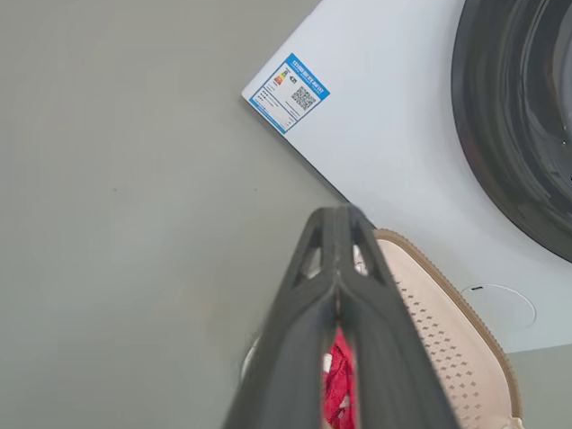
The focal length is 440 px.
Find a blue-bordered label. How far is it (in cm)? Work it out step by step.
Location: (291, 93)
Endpoints: (269, 76), (307, 114)
Size in pixels = sqrt((307 - 269)^2 + (114 - 76)^2) = 54 px
True size ≈ 7.0 cm
Depth = focal length * true size / size in pixels = 440 * 7.0 / 54 = 57.0 cm
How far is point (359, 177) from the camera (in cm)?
62.4
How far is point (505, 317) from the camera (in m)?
0.679
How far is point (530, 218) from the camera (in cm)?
52.5
